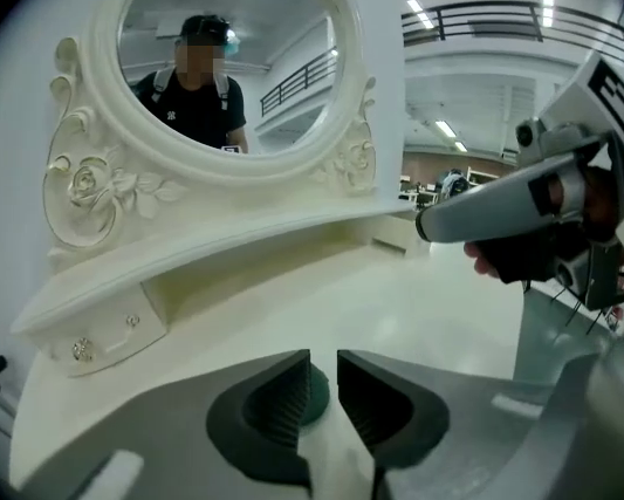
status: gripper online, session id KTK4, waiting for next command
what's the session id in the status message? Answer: KTK4
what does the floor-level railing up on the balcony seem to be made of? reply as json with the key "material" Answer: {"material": "metal"}
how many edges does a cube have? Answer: 12 edges
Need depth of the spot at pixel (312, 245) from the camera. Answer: ~39 centimeters.
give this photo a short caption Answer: gripper over a cream vanity table
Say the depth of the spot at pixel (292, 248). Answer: ~37 centimeters.
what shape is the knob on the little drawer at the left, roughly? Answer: roughly round
